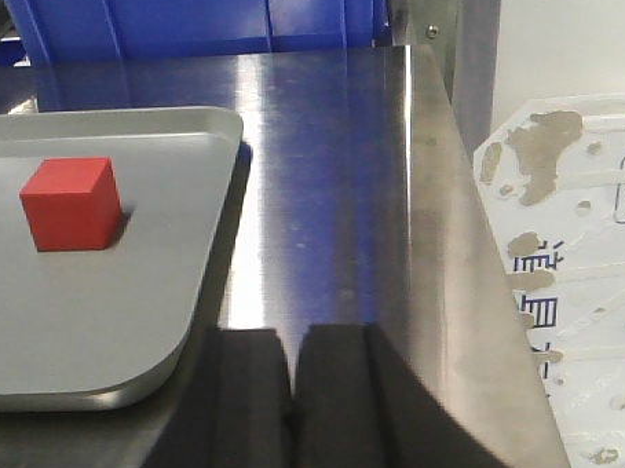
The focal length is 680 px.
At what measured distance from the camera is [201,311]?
0.30 m

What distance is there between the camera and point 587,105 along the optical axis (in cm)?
82.0

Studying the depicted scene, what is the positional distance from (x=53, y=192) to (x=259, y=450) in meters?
0.27

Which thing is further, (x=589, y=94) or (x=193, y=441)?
(x=589, y=94)

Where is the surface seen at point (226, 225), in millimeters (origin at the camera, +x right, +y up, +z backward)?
(-45, 5, -355)

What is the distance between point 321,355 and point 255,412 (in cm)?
2.1

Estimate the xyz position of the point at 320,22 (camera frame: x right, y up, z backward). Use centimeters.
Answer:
(0.7, 17.9, -56.6)

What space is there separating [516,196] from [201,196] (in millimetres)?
598

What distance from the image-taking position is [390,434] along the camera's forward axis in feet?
0.30

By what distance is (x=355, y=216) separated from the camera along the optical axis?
0.35 m

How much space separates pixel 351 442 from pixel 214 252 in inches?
9.83

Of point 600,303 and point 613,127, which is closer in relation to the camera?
point 613,127

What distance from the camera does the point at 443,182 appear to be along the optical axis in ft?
1.19

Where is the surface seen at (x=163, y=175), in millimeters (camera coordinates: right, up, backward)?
(-90, 35, -405)

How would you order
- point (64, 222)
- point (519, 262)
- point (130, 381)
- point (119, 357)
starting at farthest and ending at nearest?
point (519, 262), point (64, 222), point (119, 357), point (130, 381)

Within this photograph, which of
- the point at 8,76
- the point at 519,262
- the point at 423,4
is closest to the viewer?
the point at 8,76

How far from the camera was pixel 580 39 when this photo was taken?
785mm

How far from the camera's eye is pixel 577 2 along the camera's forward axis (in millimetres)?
762

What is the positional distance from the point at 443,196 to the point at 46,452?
21.6 centimetres

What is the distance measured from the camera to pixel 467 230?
328 millimetres

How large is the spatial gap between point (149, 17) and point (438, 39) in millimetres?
305

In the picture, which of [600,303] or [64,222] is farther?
[600,303]

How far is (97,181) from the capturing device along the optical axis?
333 millimetres
